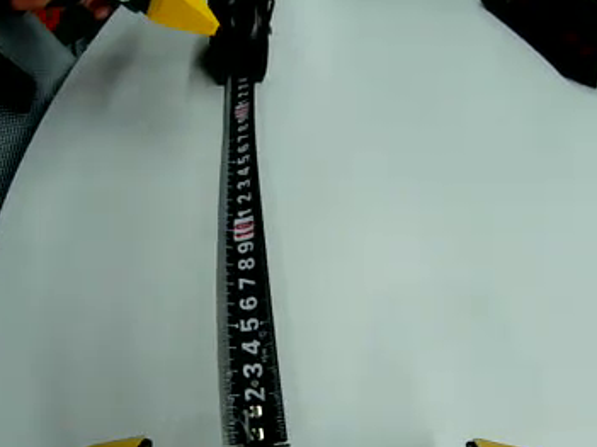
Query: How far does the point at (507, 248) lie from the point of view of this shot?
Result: 0.186 meters
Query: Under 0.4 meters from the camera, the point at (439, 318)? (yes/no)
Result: yes
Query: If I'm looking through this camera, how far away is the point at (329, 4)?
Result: 0.370 meters
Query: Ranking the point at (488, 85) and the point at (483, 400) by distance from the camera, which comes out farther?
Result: the point at (488, 85)
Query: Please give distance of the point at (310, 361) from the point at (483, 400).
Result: 0.086 meters
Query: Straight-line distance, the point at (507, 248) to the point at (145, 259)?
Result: 0.204 meters
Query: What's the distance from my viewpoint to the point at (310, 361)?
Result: 0.151 meters
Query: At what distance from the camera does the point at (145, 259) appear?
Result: 0.178 meters
